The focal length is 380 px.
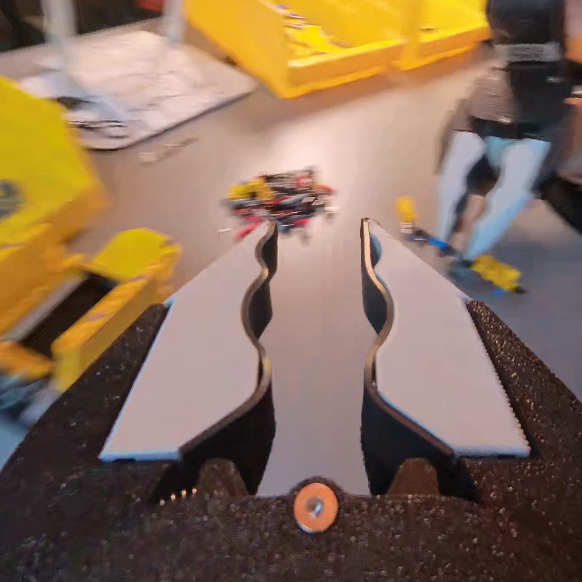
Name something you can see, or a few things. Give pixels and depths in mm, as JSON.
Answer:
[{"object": "bench", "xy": [364, 126], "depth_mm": 465}]

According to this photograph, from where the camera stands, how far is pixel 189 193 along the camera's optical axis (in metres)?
0.372

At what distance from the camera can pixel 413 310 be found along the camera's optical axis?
0.091 meters

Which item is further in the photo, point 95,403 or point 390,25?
point 390,25

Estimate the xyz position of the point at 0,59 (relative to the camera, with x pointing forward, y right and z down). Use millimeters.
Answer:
(474, -343, -279)

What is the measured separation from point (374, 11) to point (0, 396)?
61.3 cm

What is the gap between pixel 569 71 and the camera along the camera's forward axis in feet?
1.993

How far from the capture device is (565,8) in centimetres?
21.2

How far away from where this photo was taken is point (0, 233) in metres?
0.263

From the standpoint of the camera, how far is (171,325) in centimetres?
9.2

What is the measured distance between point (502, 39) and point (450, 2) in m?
0.524

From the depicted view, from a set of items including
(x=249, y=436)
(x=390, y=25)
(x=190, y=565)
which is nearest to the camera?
(x=190, y=565)

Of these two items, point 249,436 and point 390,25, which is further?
point 390,25

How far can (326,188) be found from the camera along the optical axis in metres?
0.388

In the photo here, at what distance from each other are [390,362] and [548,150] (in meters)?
0.264

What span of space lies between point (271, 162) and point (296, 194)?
0.207 ft

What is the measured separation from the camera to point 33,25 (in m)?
1.873

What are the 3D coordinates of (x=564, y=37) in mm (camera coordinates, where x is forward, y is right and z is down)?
(233, 188, -175)
